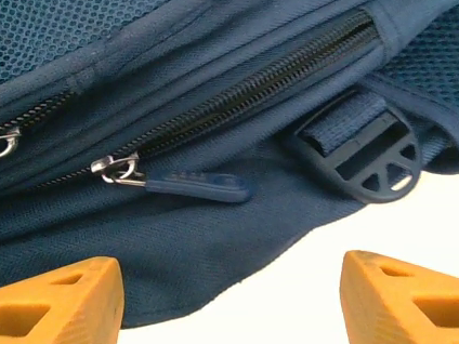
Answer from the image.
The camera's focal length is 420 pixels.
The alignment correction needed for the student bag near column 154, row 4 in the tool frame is 0.8 inches left and 2.0 inches up.
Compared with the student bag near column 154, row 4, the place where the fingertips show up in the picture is lower.
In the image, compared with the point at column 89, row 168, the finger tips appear lower.
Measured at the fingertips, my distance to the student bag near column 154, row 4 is 2.7 inches.
